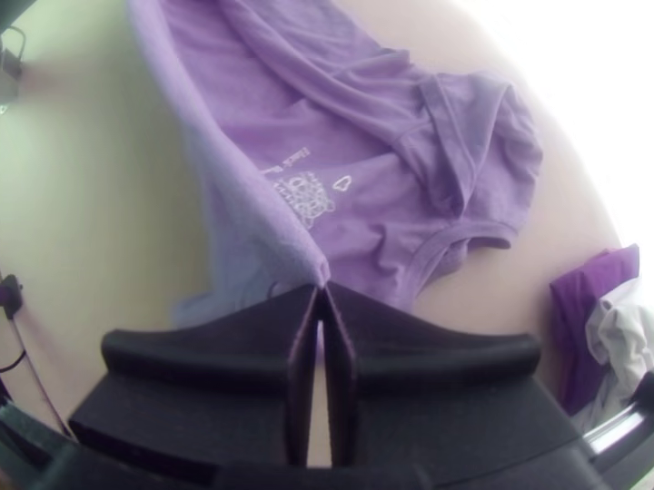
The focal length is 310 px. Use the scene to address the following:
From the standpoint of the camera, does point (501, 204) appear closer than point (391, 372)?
No

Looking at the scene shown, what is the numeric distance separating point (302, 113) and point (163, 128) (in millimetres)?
150

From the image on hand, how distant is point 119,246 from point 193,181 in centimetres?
10.2

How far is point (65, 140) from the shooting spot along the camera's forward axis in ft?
0.855

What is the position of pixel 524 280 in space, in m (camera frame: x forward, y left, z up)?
(0.282, -0.208, -0.044)

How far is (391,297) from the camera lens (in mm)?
235

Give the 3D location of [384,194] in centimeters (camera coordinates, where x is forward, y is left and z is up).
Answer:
(24.2, -4.6, 3.9)

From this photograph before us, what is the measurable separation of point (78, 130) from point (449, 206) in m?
0.407

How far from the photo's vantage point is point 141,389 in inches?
1.58

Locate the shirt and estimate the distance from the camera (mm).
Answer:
[368, 200], 242 mm

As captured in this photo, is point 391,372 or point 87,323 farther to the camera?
point 87,323

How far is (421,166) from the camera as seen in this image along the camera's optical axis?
9.42 inches

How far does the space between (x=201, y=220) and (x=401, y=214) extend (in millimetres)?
174

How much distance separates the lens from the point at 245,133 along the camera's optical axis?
245 mm

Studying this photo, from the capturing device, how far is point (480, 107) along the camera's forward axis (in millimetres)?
253

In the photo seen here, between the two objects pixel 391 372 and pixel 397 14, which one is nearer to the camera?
pixel 391 372

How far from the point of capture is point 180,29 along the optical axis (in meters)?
0.252

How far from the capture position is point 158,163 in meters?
0.268
